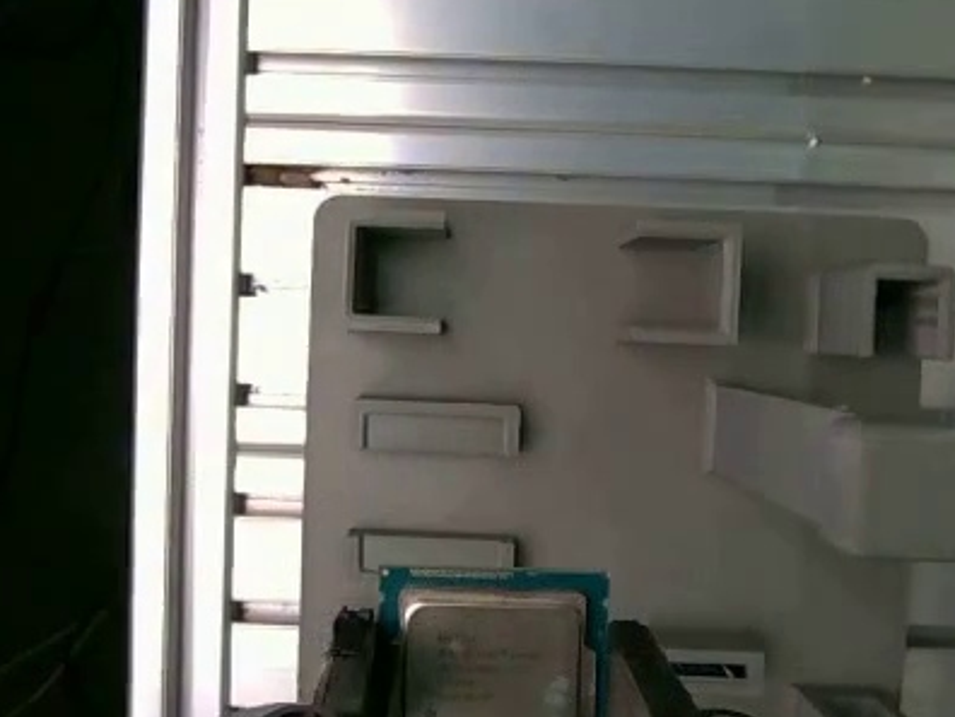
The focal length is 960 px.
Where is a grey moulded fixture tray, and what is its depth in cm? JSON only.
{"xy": [886, 486], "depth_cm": 20.0}
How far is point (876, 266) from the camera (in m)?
0.301
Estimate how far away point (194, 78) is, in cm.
34.9
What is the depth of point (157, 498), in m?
0.348
